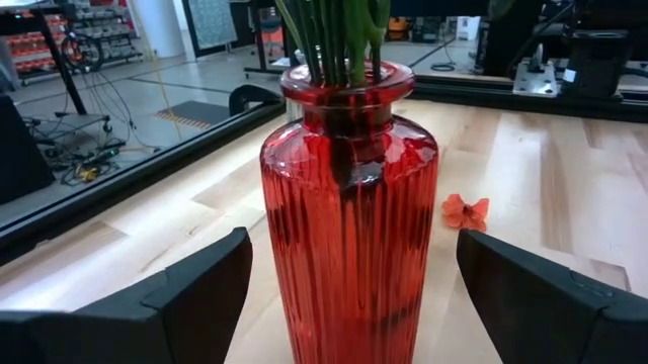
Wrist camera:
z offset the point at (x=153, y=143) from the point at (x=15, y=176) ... 2.1 feet
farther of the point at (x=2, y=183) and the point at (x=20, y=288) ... The point at (x=2, y=183)
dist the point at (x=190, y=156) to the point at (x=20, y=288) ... 0.6 feet
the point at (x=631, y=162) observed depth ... 1.0 feet
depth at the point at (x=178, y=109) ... 10.7 feet
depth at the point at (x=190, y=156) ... 1.1 feet
